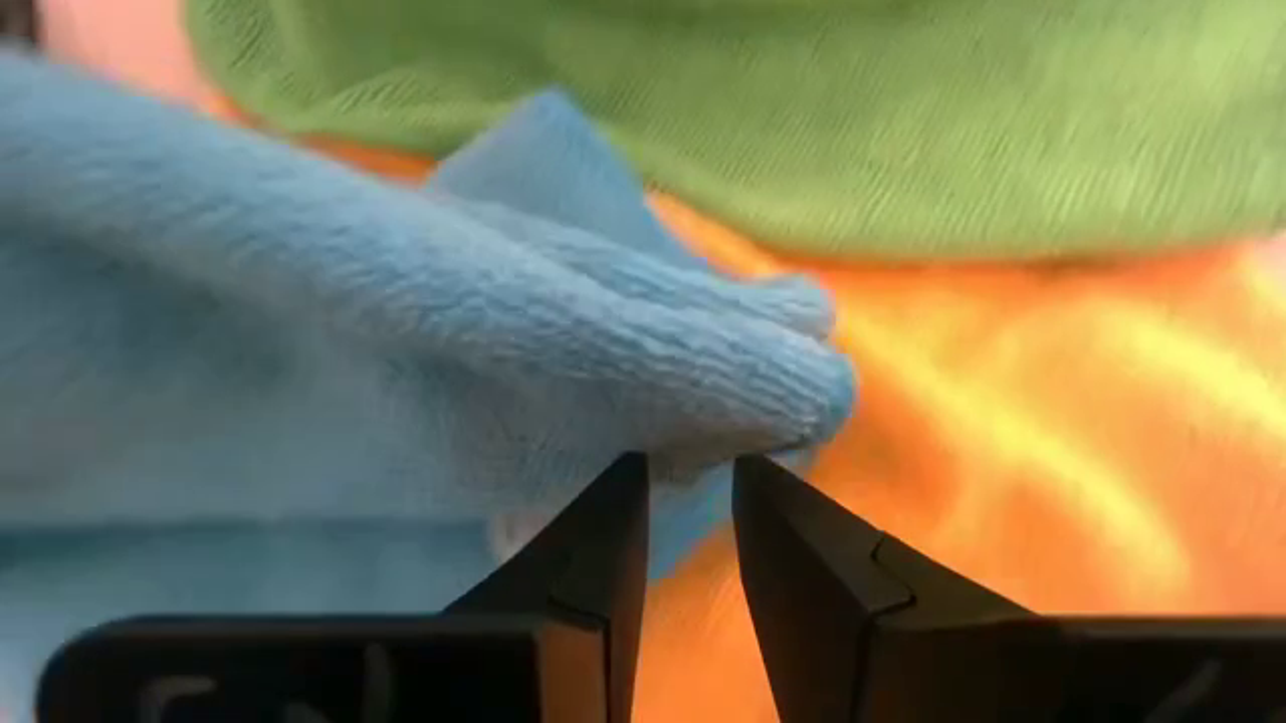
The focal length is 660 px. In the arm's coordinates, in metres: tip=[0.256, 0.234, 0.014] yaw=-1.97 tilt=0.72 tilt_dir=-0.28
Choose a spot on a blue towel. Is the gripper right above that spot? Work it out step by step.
Blue towel: pixel (794, 404)
Spot straight below the gripper: (699, 479)
Gap right in the image ≈ 0.014 m
Gap up in the image ≈ 0.008 m
Image right, in the arm's axes = (cos(yaw), sin(yaw)) = (cos(-1.97), sin(-1.97)) = (-0.389, -0.921)
Image up, in the arm's axes = (-sin(yaw), cos(yaw)) = (0.921, -0.389)
Move = gap right * image right + gap up * image up = 0.014 * (-0.389, -0.921) + 0.008 * (0.921, -0.389) = (0.002, -0.016) m
Target = tip + move = (0.256, 0.234) + (0.002, -0.016) = (0.258, 0.218) m
Distance to move = sqrt(0.002^2 + (-0.016)^2) = 0.016 m
Lined up (within 0.02 m)? 0.016 < 0.02, so yes
